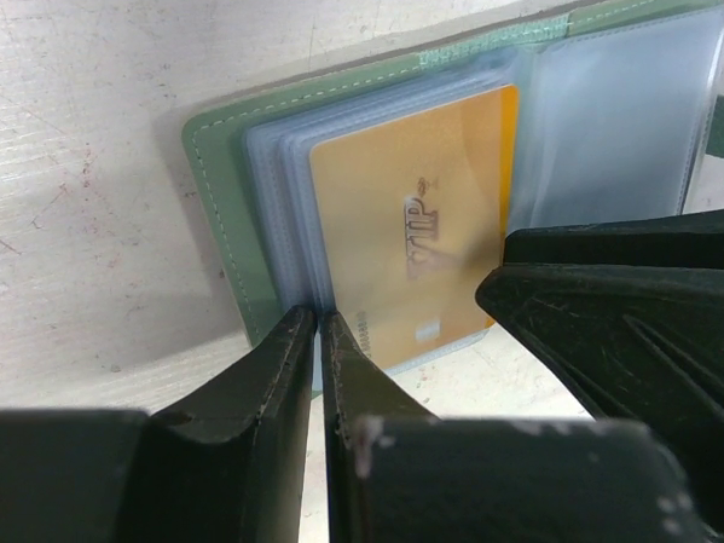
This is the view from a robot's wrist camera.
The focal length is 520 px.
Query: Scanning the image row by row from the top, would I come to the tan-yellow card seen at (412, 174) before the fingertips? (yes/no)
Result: Yes
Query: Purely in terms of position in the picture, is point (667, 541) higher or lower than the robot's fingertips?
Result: Lower
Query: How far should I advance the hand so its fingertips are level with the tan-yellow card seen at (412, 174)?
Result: 20 mm
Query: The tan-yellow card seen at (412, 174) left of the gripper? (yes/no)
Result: No
